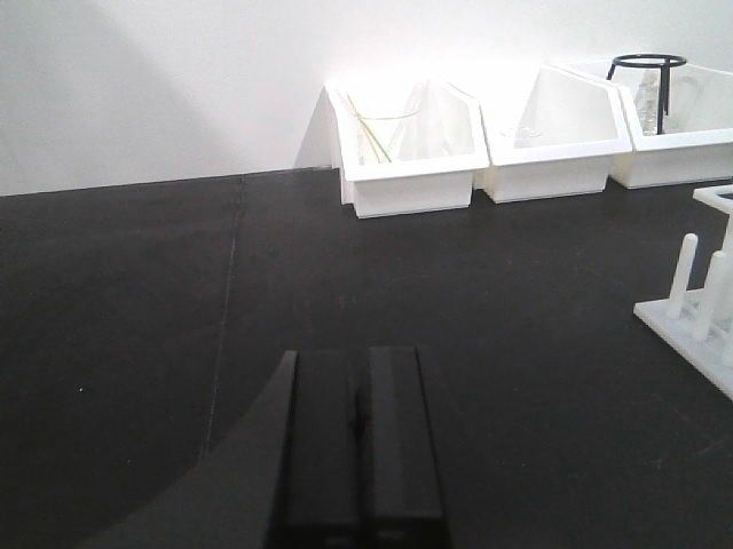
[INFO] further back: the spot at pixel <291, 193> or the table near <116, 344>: the spot at pixel <291, 193>
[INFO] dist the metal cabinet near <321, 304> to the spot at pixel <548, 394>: not in frame
